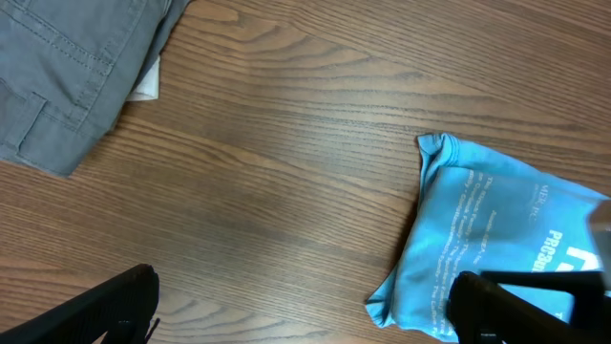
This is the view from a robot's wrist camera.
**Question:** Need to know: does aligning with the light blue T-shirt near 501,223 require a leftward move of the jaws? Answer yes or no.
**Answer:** no

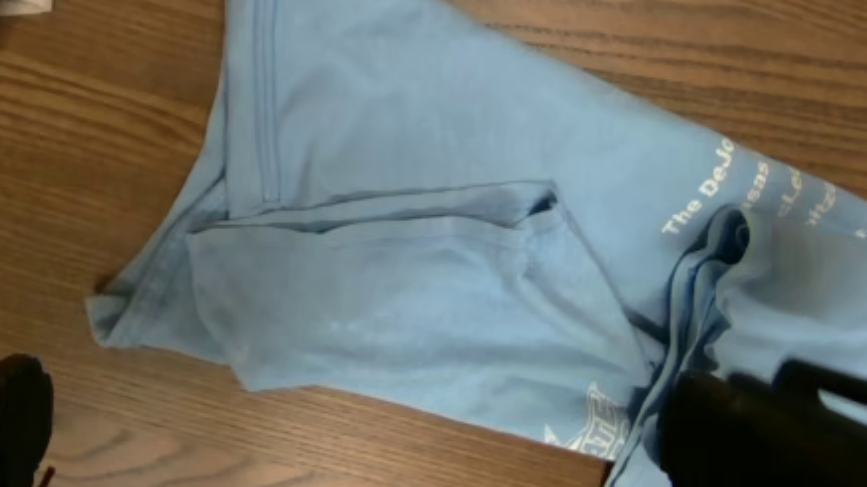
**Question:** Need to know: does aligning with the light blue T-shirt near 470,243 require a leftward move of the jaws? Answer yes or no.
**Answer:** no

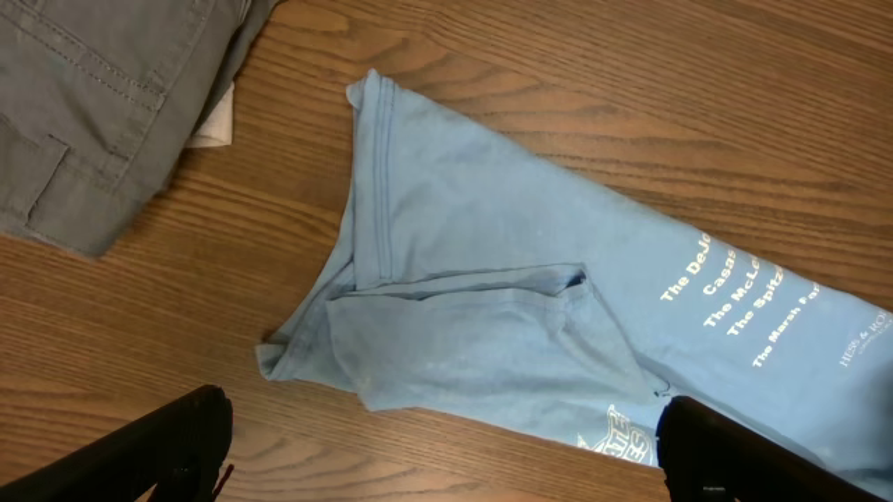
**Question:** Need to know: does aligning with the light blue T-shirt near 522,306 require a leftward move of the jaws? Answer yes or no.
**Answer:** no

